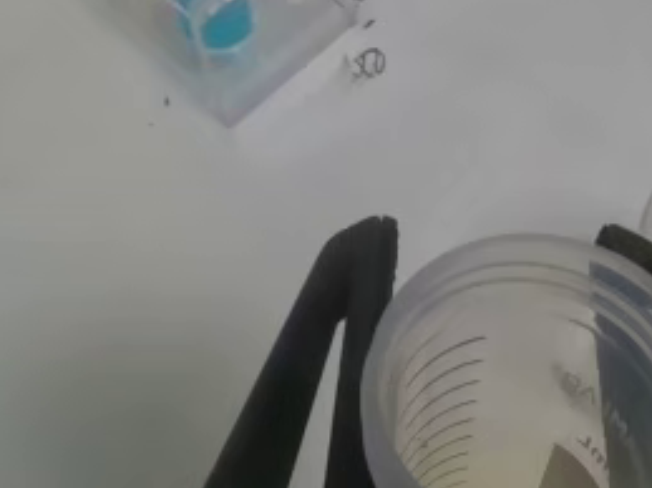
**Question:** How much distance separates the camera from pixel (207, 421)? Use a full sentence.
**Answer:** The distance between the lens and pixel (207, 421) is 319 millimeters.

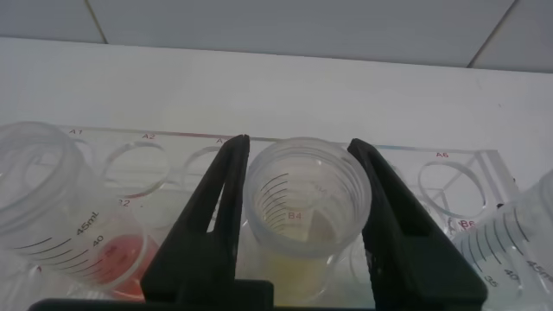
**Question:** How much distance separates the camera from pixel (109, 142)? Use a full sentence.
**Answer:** The distance between the lens and pixel (109, 142) is 229 millimeters.

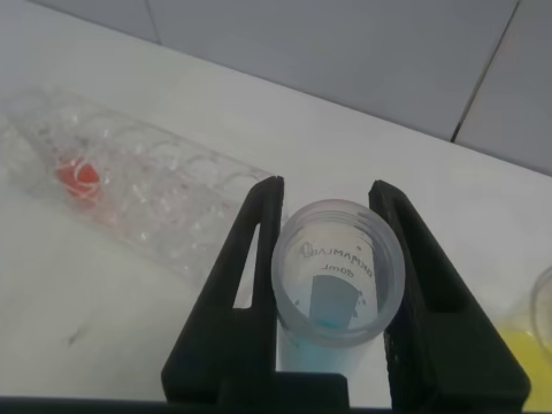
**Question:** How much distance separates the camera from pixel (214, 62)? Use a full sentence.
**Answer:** The distance between the lens and pixel (214, 62) is 489 millimeters.

